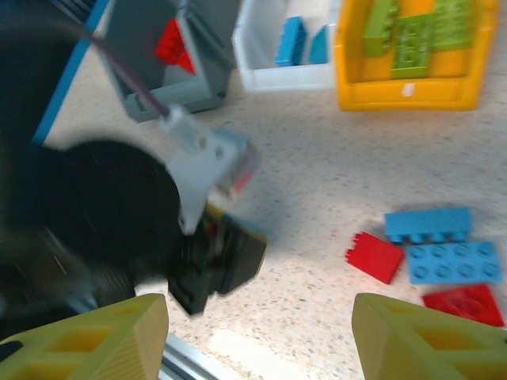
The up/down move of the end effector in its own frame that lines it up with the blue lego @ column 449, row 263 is 9cm down.
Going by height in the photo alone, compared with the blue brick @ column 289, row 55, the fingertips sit lower.
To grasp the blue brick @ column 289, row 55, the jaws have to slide right.
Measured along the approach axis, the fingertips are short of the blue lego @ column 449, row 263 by 13cm.
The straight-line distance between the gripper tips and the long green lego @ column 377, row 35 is 32cm.
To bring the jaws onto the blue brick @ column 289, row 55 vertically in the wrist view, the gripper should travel 6cm up.
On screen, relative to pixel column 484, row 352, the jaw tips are higher.
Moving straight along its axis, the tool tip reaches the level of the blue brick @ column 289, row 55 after 33cm.
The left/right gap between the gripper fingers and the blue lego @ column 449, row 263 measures 15cm to the right.
